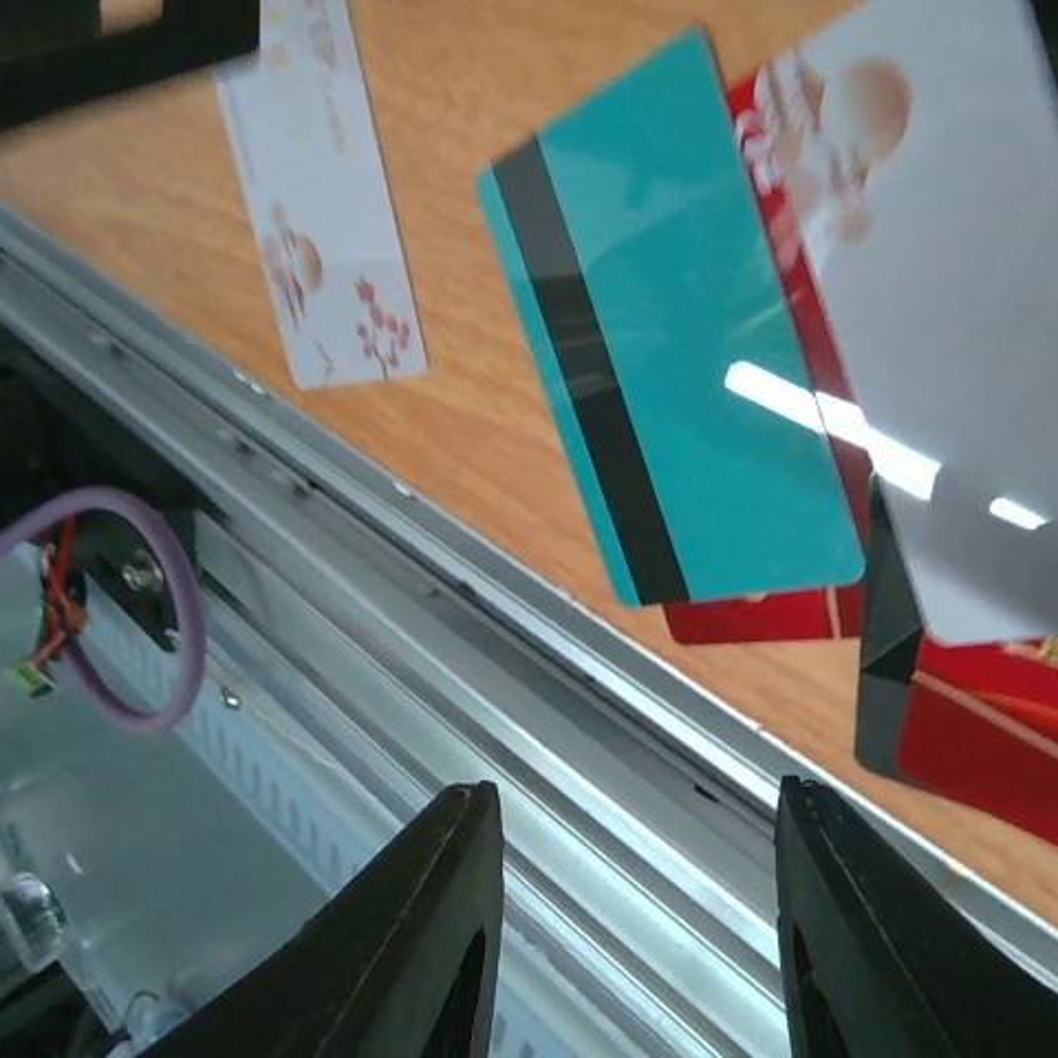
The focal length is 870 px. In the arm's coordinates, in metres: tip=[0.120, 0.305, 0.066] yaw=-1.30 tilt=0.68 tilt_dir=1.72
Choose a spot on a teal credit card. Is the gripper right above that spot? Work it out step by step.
Teal credit card: at (622, 210)
Where the gripper would land: (865, 634)
Gap right in the picture ≈ -0.047 m
Gap up in the picture ≈ 0.062 m
Picture right, in the arm's axes = (cos(yaw), sin(yaw)) = (cos(-1.30), sin(-1.30)) = (0.267, -0.964)
Picture up, in the arm's axes = (-sin(yaw), cos(yaw)) = (0.964, 0.267)
Move = gap right · picture right + gap up · picture up = -0.047 · (0.267, -0.964) + 0.062 · (0.964, 0.267) = (0.047, 0.062) m
Goal = tip + move = (0.120, 0.305) + (0.047, 0.062) = (0.167, 0.367) m
Distance to move = √(0.047² + 0.062²) = 0.078 m
Lined up (within 0.02 m)? 0.078 ≥ 0.02, so no
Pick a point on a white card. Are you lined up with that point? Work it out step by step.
White card: at (294, 104)
Where the gripper would land: (865, 634)
Gap right in the picture ≈ -0.138 m
Gap up in the picture ≈ 0.083 m
Picture right, in the arm's axes = (cos(yaw), sin(yaw)) = (cos(-1.30), sin(-1.30)) = (0.267, -0.964)
Picture up, in the arm's axes = (-sin(yaw), cos(yaw)) = (0.964, 0.267)
Move = gap right · picture right + gap up · picture up = -0.138 · (0.267, -0.964) + 0.083 · (0.964, 0.267) = (0.043, 0.155) m
Goal = tip + move = (0.120, 0.305) + (0.043, 0.155) = (0.163, 0.460) m
Distance to move = √(0.043² + 0.155²) = 0.161 m
Lined up (within 0.02 m)? 0.161 ≥ 0.02, so no
